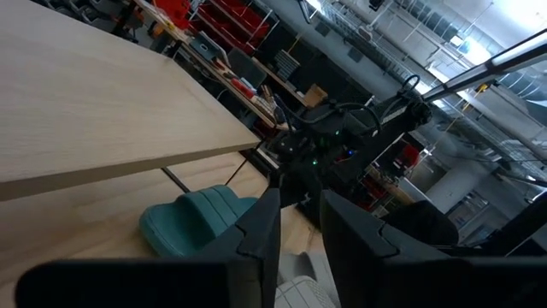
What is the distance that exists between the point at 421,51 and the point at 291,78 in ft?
7.03

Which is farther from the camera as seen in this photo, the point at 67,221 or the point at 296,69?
the point at 296,69

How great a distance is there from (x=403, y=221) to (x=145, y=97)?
229.8cm

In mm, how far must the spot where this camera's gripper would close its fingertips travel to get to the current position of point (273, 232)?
34

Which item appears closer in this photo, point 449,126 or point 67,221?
point 67,221

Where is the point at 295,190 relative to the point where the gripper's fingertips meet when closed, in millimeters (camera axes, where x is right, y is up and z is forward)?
(24, -40, 370)

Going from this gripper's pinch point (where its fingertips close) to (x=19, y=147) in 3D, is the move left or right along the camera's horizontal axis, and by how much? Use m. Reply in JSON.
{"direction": "left", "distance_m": 0.118}

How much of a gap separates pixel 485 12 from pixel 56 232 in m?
4.14

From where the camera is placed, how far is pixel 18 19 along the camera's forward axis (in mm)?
195

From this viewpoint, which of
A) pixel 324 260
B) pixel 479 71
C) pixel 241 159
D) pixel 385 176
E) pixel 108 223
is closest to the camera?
pixel 108 223

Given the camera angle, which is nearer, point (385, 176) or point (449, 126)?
point (385, 176)

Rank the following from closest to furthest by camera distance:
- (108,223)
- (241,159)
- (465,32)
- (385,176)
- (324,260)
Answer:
(108,223), (324,260), (241,159), (385,176), (465,32)

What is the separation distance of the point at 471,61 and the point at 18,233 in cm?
458.3

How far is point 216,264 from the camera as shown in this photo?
0.04 m

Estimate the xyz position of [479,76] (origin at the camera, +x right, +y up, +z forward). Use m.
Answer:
(2.138, 0.837, 2.869)

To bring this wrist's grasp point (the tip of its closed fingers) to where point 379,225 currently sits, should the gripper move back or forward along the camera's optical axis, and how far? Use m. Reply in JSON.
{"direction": "back", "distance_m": 0.037}

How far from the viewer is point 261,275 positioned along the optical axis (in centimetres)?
6.1

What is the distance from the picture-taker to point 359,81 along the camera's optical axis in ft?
16.28

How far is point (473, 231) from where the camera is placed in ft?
15.39

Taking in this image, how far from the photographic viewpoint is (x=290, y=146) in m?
0.52

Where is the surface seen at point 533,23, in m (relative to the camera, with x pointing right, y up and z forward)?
(2.579, 1.324, 2.739)

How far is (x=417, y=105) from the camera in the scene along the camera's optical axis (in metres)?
0.65

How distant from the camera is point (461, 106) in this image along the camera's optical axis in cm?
452.1

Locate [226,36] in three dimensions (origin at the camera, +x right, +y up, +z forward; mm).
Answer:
(-871, 2157, 4955)

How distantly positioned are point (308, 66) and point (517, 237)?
15.717 feet

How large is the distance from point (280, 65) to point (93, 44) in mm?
5093

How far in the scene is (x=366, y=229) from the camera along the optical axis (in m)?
0.07
